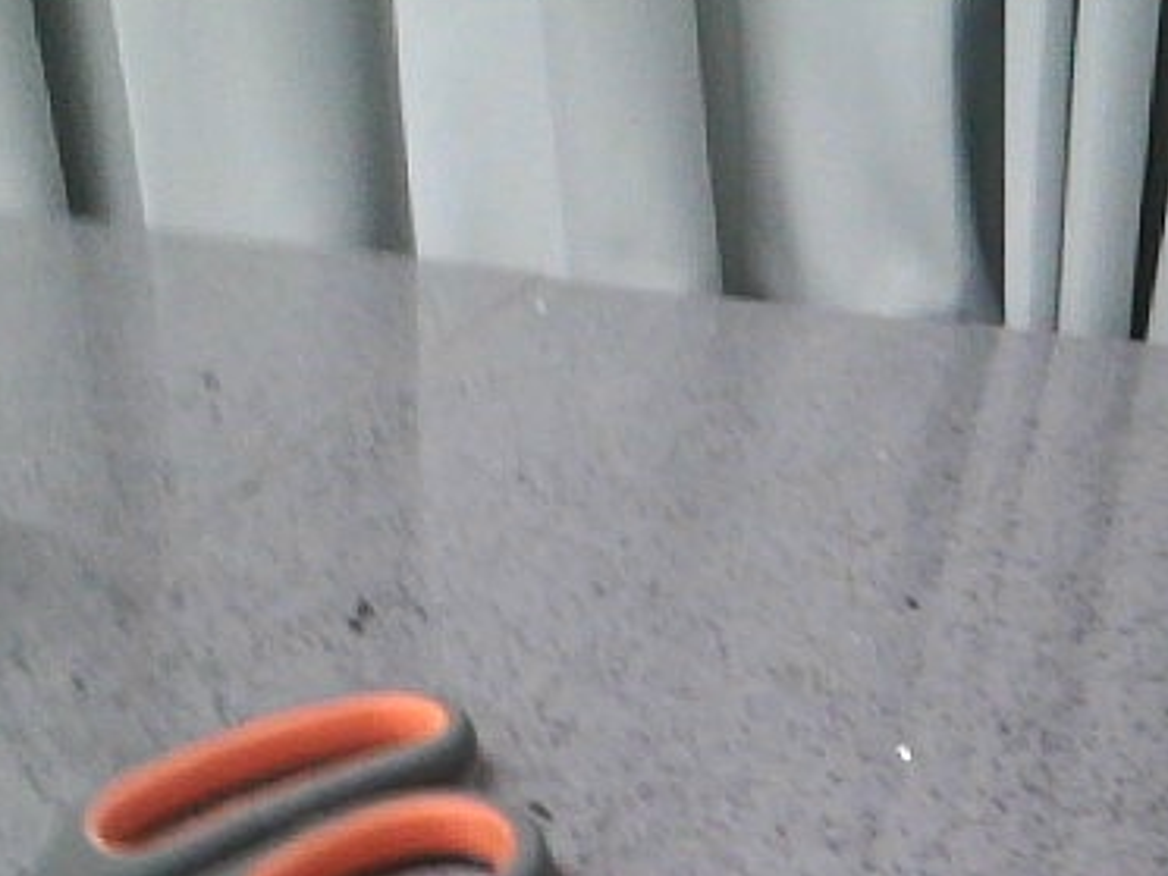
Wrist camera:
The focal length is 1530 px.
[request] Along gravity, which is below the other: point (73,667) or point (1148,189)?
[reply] point (73,667)
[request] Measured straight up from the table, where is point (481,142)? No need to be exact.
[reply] 0.05 metres
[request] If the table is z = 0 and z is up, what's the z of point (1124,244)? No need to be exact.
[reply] 0.03 metres
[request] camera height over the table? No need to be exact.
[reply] 0.16 metres
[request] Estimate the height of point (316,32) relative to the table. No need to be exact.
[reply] 0.08 metres
